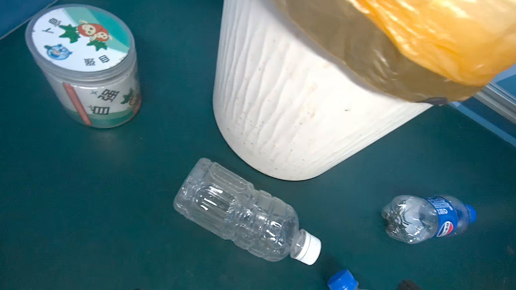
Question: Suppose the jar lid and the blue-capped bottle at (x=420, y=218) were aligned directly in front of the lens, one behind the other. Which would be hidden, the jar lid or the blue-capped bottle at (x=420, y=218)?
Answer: the blue-capped bottle

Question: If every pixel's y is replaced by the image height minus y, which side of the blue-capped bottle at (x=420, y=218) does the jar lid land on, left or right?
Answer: left

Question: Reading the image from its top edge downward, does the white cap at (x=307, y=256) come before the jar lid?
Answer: no

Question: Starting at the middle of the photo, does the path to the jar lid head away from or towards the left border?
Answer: towards

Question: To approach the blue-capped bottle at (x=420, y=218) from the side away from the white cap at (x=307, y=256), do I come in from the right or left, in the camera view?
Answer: right

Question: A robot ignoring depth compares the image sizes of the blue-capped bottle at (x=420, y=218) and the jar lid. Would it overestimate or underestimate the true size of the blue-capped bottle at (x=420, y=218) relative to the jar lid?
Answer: underestimate

